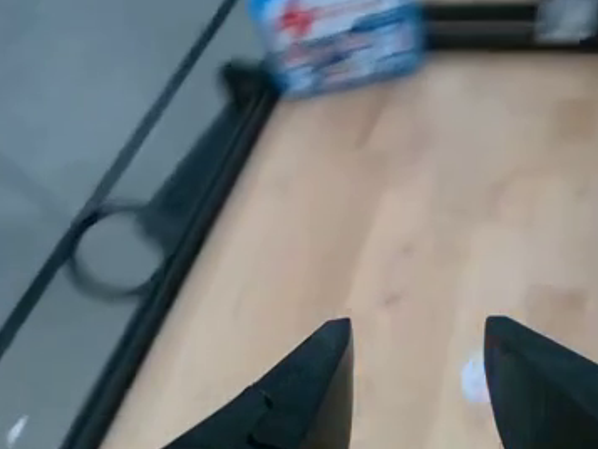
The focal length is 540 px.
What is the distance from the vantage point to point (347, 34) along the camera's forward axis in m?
0.562

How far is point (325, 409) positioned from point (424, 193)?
1.471 ft

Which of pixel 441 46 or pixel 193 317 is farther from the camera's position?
pixel 441 46

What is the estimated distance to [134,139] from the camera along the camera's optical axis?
7.106ft

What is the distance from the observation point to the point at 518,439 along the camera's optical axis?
0.274ft

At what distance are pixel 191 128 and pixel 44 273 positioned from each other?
71.7 cm

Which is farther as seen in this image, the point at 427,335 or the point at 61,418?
the point at 61,418

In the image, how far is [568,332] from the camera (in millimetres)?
384

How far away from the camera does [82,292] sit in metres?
1.774

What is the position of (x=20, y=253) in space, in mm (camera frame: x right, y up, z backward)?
(-939, -102, -1976)

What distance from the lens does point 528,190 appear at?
46.9cm

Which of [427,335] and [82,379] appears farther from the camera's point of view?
[82,379]

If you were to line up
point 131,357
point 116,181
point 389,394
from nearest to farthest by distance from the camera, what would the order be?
point 389,394
point 131,357
point 116,181

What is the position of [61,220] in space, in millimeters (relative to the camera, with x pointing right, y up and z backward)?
(-826, 13, -2023)

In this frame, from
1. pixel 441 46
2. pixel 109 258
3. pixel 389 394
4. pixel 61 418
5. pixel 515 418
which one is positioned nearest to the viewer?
pixel 515 418

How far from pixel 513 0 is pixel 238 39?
6.375 ft

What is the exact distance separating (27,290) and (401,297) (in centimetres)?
170.4

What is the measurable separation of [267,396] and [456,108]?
0.533m

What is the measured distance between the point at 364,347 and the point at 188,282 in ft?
0.613

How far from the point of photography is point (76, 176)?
2144 millimetres

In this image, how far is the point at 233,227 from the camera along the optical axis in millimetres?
549

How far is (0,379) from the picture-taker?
1668 mm

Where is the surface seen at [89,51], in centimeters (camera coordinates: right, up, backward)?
(-96.3, 80.7, -268.4)
